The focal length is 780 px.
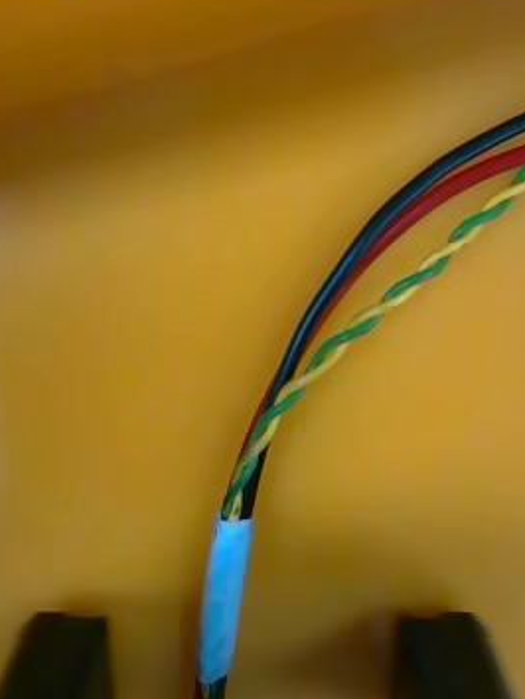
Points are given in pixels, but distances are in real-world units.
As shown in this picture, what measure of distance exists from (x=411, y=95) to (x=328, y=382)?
0.035 metres

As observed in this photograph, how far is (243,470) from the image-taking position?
98 millimetres

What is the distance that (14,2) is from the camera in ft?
0.270

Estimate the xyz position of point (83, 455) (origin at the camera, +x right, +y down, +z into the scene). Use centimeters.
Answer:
(-2.2, 1.3, 9.9)

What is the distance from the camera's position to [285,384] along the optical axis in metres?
0.095

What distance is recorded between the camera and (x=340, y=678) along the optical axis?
11.0 cm

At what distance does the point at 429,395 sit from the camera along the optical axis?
3.71 inches

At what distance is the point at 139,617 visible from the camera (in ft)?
0.354

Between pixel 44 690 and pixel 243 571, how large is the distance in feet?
0.088

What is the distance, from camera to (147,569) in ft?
0.343

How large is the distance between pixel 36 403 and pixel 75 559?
2.2cm

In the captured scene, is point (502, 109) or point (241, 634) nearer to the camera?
point (502, 109)

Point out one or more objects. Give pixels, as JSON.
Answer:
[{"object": "cable", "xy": [224, 595]}]

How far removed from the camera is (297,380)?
9.4 centimetres

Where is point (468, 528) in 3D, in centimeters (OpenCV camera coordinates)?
(2.6, 2.2, 10.1)

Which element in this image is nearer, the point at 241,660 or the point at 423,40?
the point at 423,40
